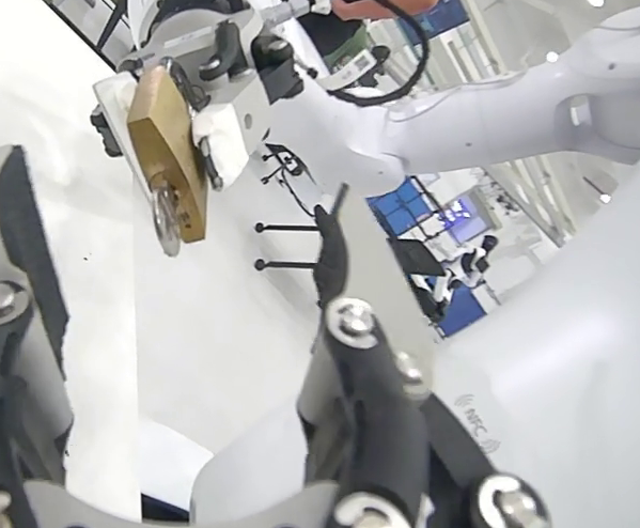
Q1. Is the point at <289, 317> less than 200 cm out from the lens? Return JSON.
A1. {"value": false}

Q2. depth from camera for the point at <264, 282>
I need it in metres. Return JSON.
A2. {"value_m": 2.834}

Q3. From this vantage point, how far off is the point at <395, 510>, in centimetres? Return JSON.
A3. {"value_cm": 6.9}

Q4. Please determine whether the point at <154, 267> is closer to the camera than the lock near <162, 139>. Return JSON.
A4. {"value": false}

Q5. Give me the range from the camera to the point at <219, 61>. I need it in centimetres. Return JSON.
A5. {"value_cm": 17.8}

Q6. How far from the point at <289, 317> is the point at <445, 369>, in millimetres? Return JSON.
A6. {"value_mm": 2511}

